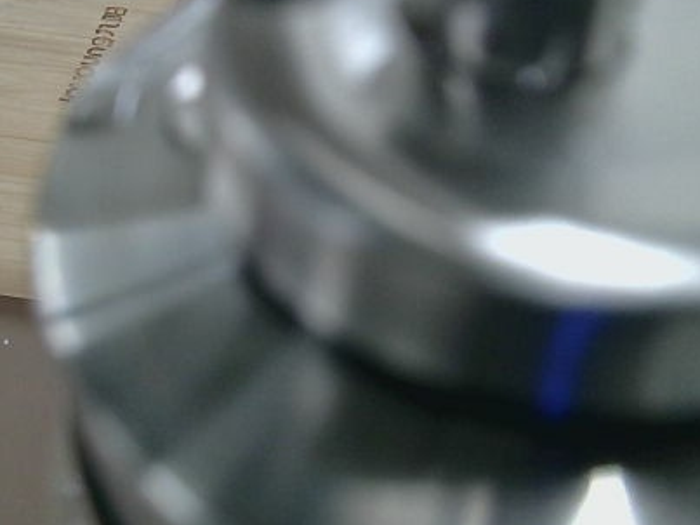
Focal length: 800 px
Who's closer to the camera, the spot at pixel (77, 42) or the spot at pixel (280, 25)?
A: the spot at pixel (77, 42)
B: the spot at pixel (280, 25)
-> B
Say the depth of the spot at pixel (608, 249).
A: 324 millimetres
B: 202 millimetres
-> B
Does the camera see the spot at pixel (332, 258) from a shorter distance than the spot at pixel (143, 99)?
A: No
B: Yes
-> B
Depth to the spot at pixel (601, 397), please.
A: 342 millimetres
B: 187 millimetres
-> B
